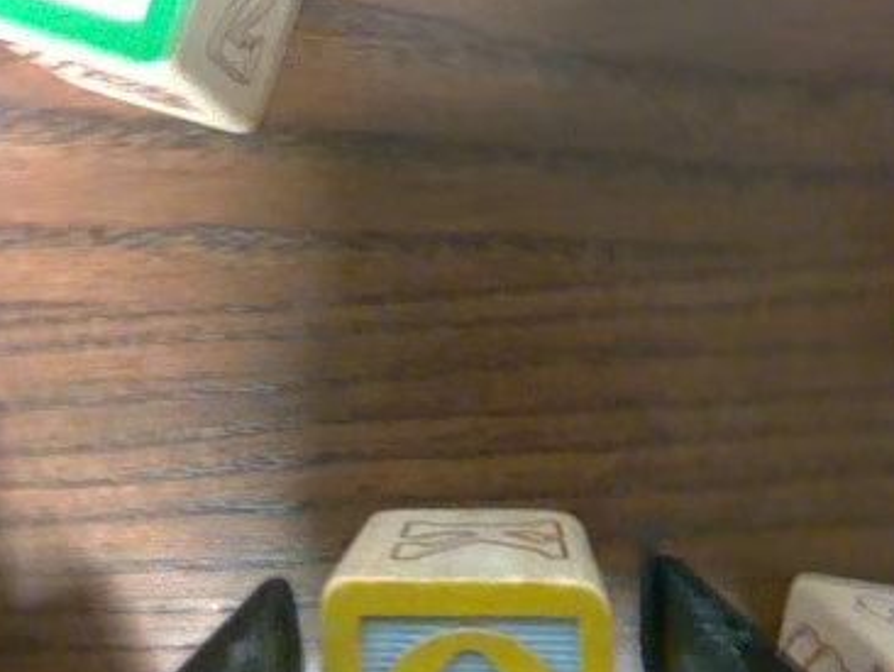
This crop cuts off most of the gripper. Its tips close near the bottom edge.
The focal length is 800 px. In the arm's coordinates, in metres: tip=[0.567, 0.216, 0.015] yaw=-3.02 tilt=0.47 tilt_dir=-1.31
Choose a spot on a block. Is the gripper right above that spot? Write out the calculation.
Block: at (467, 607)
Where the gripper would land: (449, 638)
Error right in the picture ≈ 0.003 m
Error up in the picture ≈ 0.008 m
Picture right, in the arm's axes = (cos(yaw), sin(yaw)) = (cos(-3.02), sin(-3.02)) = (-0.993, -0.121)
Picture up, in the arm's axes = (-sin(yaw), cos(yaw)) = (0.121, -0.993)
Move = error right × picture right + error up × picture up = 0.003 × (-0.993, -0.121) + 0.008 × (0.121, -0.993) = (-0.002, -0.008) m
Goal = tip + move = (0.567, 0.216) + (-0.002, -0.008) = (0.565, 0.208) m
Length of the move = √((-0.002)² + (-0.008)²) = 0.008 m
Lined up (within 0.02 m)? 0.008 < 0.02, so yes
